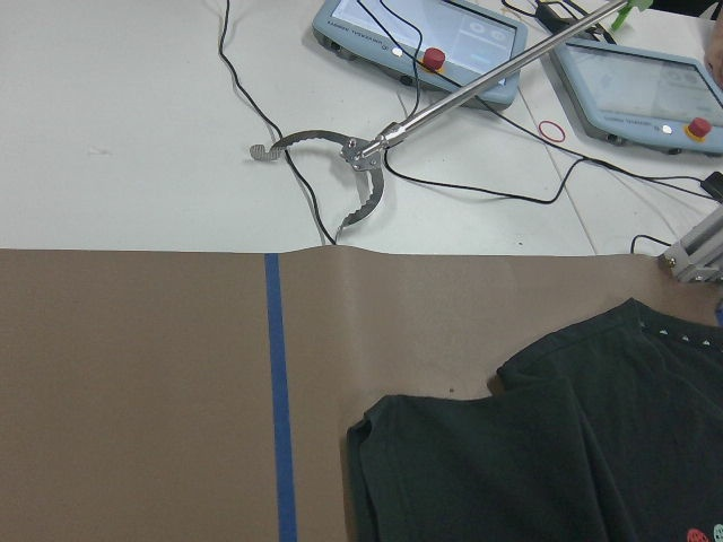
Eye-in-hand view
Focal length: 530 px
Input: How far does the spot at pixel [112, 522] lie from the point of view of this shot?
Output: ~28.0 centimeters
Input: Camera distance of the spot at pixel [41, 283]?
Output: ~34.4 centimeters
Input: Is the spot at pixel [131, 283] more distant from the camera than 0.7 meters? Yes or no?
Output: No
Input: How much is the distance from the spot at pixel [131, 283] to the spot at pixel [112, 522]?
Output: ~15.1 centimeters
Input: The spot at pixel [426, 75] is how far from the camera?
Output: ~70.9 centimeters
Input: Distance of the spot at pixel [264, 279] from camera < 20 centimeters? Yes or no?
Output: No
